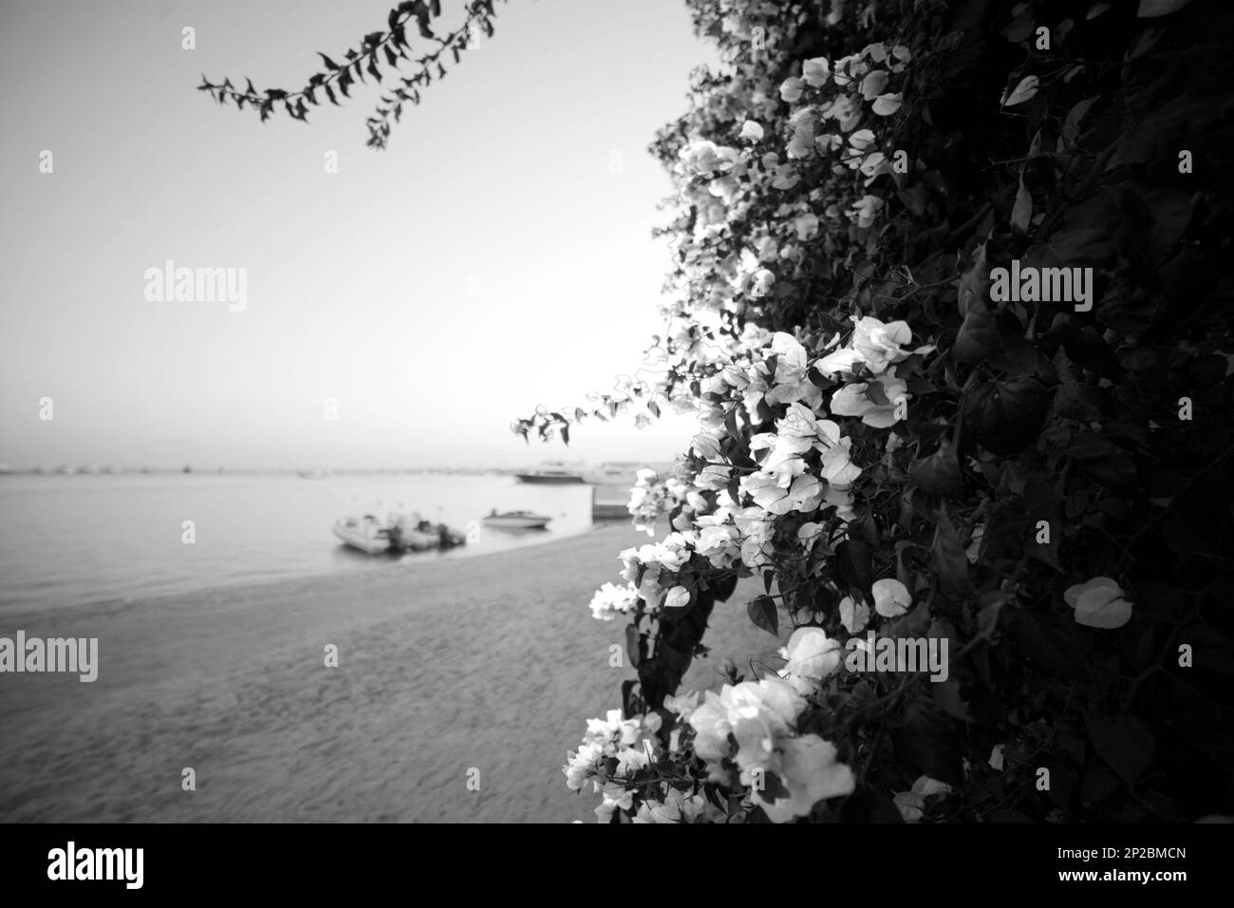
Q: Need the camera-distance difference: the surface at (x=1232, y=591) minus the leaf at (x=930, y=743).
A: Relative to the camera, the surface at (x=1232, y=591) is deeper than the leaf at (x=930, y=743) by 8.2 cm.
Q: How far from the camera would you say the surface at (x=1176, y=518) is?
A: The surface at (x=1176, y=518) appears at a camera distance of 56.8 cm.
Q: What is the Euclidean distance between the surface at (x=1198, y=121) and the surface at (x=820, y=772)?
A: Measured point to point, the surface at (x=1198, y=121) and the surface at (x=820, y=772) are 55.8 cm apart.
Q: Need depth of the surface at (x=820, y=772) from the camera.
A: The image puts the surface at (x=820, y=772) at a depth of 43.6 cm.
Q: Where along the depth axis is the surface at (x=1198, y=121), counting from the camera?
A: The image puts the surface at (x=1198, y=121) at a depth of 44.1 cm.
